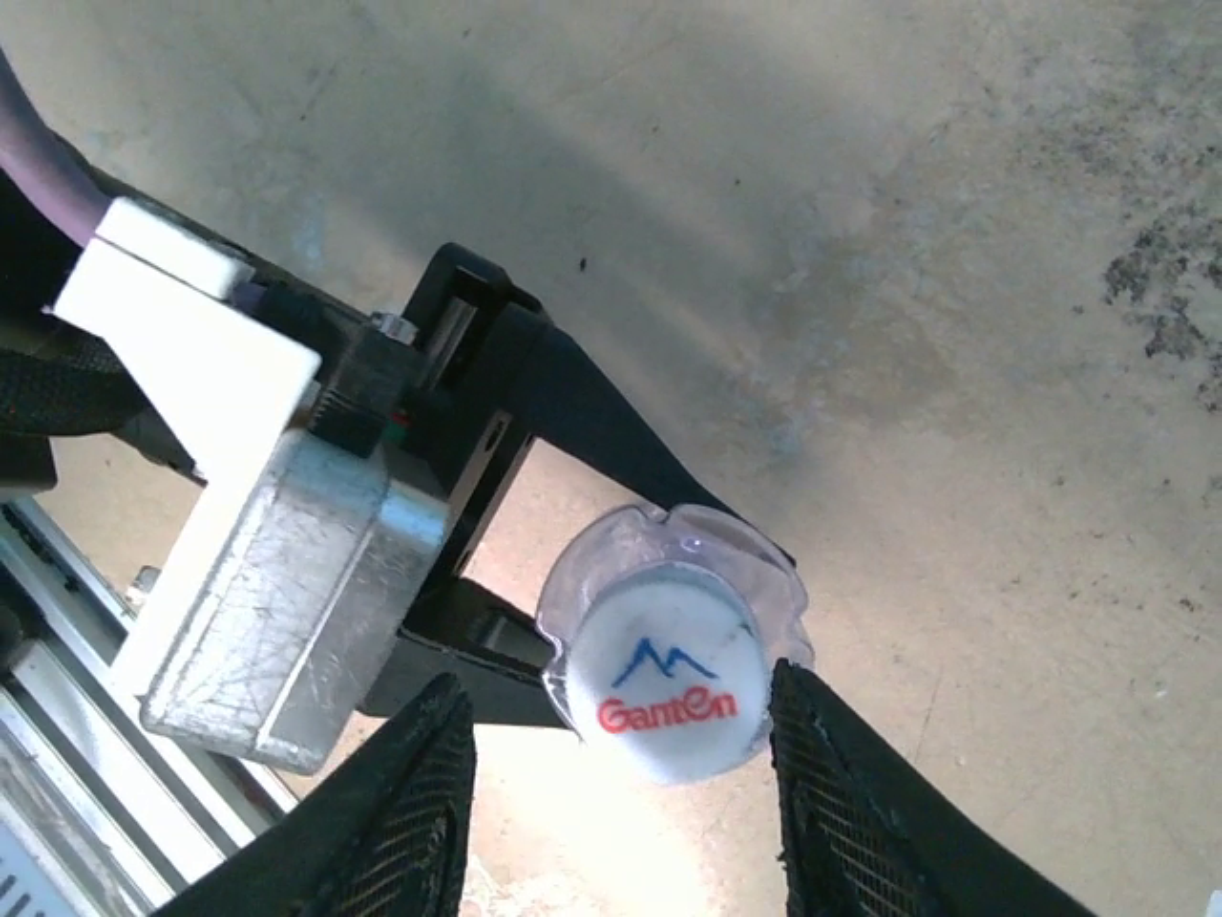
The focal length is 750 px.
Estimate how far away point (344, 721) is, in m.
0.10
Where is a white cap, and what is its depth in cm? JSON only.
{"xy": [669, 663], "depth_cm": 11.6}
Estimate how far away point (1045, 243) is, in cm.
28.4
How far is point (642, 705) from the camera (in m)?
0.12
